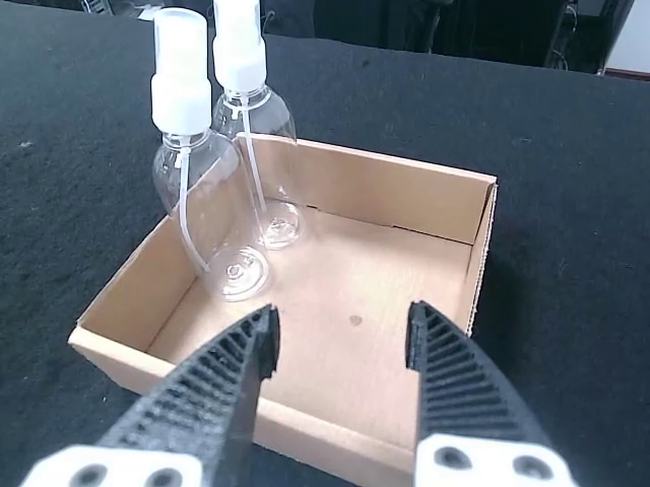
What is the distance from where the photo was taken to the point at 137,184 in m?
0.32

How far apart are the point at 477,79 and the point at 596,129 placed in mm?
95

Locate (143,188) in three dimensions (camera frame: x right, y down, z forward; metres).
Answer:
(-0.122, -0.034, 0.319)

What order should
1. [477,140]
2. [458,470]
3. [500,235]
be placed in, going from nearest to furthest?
[458,470] → [500,235] → [477,140]

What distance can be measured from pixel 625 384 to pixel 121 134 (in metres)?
0.36

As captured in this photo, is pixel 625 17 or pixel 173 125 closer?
pixel 173 125

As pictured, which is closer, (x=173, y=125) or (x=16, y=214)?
(x=173, y=125)

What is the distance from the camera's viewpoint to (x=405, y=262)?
0.26 m

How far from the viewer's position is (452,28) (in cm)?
142.2

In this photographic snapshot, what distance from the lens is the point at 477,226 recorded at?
9.78 inches

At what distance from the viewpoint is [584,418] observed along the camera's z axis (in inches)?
7.93

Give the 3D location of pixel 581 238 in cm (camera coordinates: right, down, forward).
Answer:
(14.6, 0.1, 25.9)

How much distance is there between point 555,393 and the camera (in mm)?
209

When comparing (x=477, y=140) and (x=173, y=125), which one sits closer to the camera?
(x=173, y=125)

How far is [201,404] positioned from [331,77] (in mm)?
338

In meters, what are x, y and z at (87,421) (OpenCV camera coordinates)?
(-0.110, 0.088, 0.220)

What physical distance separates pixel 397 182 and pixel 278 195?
6.5 cm

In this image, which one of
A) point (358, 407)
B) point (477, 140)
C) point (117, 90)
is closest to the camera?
point (358, 407)

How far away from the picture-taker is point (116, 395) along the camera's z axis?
227 millimetres

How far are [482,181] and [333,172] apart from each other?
8.0 cm

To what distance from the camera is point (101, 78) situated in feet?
1.34

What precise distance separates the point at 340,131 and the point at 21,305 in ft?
0.77

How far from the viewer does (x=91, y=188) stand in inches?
12.68
